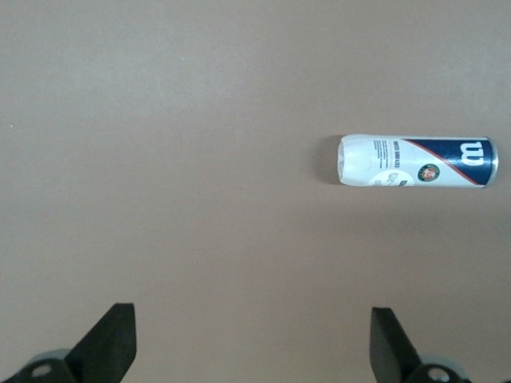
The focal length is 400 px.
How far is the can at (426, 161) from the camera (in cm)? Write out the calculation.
Real span ~ 21.9 cm
Edges: (337, 159), (497, 163)
Span in the image = sqrt((497 - 337)**2 + (163 - 159)**2) = 160 px
Distance from the camera = focal length * real span / span in the image = 400 * 21.9 / 160 = 54.8 cm
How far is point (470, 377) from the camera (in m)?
0.681
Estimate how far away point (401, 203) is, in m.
0.631
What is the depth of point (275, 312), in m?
0.662
